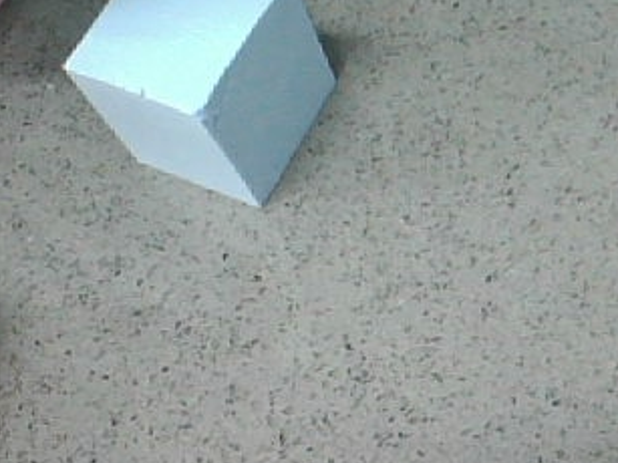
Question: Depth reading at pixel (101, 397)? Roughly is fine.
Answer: About 35 cm

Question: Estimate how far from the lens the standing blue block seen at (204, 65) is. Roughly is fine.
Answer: About 32 cm

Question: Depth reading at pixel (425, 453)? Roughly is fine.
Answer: About 31 cm

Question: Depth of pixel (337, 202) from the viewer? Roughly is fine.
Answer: About 36 cm

